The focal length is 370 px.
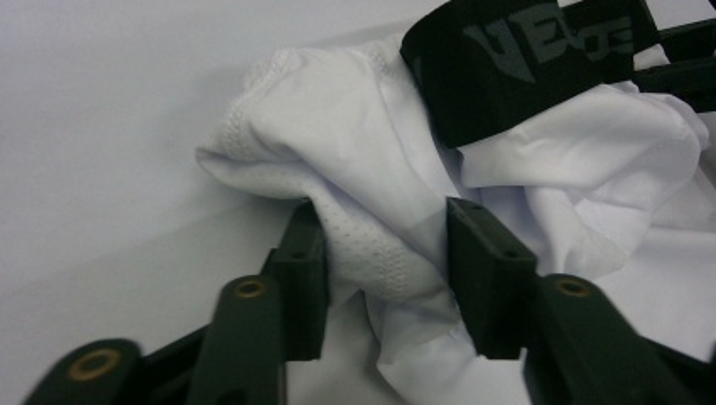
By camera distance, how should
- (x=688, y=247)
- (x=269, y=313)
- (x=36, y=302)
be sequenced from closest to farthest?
(x=269, y=313) → (x=36, y=302) → (x=688, y=247)

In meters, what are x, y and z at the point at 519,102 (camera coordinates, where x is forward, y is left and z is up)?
(0.108, -0.049, 0.030)

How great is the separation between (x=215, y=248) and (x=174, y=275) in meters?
0.012

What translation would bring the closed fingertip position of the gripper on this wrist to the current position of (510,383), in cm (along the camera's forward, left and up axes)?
(0.2, -3.8, -5.1)

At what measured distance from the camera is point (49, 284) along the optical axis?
8.2 centimetres

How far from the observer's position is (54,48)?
0.097 metres

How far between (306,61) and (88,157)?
6.1 cm

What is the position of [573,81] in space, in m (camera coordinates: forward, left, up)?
(0.108, -0.065, 0.036)

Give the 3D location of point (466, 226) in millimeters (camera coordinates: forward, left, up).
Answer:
(81, -25, -6)

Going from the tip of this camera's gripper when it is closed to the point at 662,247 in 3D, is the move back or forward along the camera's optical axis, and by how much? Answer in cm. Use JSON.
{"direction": "forward", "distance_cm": 6.5}

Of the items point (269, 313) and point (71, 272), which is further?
point (71, 272)

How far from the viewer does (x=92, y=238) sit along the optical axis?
87 millimetres

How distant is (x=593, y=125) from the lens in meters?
0.107

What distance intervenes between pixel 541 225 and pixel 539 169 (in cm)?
1.5

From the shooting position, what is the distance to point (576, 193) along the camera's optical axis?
0.102 meters

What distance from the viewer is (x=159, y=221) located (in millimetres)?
94

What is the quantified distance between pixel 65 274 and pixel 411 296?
0.265 ft

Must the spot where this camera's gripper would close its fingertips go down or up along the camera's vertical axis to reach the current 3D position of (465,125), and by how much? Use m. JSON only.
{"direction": "up", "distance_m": 0.028}

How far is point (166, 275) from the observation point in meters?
0.091

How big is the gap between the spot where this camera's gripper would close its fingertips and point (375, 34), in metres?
0.081

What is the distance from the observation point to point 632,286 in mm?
162

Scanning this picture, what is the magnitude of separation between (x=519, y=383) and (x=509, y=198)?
59 millimetres

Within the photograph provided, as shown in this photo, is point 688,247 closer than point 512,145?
No

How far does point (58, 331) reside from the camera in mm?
80

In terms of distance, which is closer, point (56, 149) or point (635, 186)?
point (56, 149)

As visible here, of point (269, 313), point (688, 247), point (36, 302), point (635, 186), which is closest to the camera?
point (269, 313)
